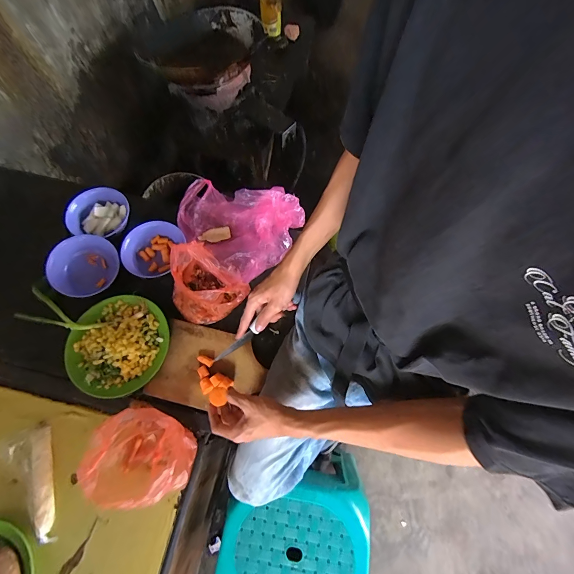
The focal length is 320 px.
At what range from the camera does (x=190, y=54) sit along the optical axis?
1.117 meters

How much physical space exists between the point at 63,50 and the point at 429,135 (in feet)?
4.145

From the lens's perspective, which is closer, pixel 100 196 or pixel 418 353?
pixel 418 353

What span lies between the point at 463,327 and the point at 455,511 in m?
1.367

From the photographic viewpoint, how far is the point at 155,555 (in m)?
0.592

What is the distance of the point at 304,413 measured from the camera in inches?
18.93

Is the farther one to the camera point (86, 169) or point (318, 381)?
point (86, 169)

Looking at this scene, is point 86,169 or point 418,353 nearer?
point 418,353

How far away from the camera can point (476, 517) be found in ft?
4.048

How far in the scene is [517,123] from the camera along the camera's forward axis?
0.593 feet

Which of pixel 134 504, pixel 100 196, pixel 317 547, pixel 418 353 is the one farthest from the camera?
pixel 100 196

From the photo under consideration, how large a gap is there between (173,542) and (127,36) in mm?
1534

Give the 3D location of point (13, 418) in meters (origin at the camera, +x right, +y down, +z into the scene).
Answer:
(-0.586, 0.282, 0.690)

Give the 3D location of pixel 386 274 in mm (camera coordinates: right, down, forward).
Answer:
(103, -13, 334)

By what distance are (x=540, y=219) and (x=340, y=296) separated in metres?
0.303

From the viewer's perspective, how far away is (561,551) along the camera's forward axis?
1.269 meters

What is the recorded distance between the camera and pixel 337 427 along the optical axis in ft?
1.424

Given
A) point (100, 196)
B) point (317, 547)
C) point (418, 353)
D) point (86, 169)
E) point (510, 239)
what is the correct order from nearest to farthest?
point (510, 239)
point (418, 353)
point (317, 547)
point (100, 196)
point (86, 169)

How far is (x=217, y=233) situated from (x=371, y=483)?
1.187 meters

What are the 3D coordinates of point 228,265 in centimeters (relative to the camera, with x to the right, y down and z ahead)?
(-13.2, -4.8, 72.5)

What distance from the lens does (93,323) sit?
70.2 centimetres

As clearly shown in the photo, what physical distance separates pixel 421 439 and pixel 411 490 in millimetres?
1137

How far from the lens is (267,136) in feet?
4.164
